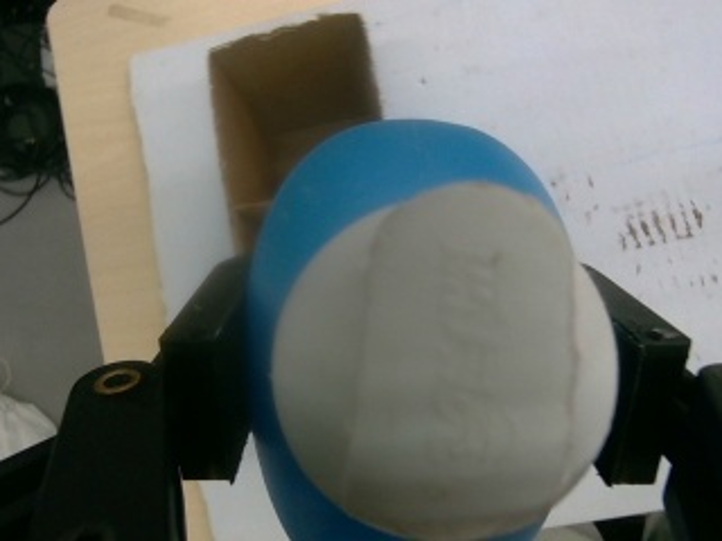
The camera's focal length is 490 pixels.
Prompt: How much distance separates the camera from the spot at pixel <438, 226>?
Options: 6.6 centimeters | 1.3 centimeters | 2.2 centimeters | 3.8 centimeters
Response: 6.6 centimeters

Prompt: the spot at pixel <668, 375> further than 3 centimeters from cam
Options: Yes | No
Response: Yes

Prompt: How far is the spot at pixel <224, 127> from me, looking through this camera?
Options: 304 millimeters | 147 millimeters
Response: 304 millimeters

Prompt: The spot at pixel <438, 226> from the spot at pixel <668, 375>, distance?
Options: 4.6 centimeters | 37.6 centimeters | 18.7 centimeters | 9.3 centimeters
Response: 4.6 centimeters

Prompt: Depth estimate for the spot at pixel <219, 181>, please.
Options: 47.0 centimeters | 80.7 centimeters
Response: 47.0 centimeters

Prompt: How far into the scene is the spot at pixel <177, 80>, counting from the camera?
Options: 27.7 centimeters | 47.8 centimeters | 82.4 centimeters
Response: 47.8 centimeters

